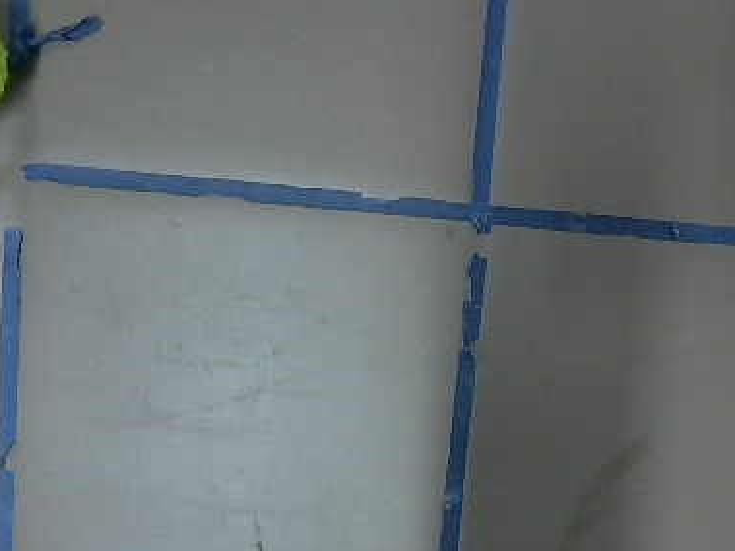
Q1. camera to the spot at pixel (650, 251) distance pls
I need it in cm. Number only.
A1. 46.5

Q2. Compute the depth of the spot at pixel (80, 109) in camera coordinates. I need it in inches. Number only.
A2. 18.9

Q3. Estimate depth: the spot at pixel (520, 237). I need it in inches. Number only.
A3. 18.5

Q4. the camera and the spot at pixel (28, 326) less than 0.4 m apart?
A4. no

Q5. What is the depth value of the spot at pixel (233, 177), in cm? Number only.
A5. 47.7

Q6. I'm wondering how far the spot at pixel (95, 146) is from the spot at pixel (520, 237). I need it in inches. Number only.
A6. 8.8

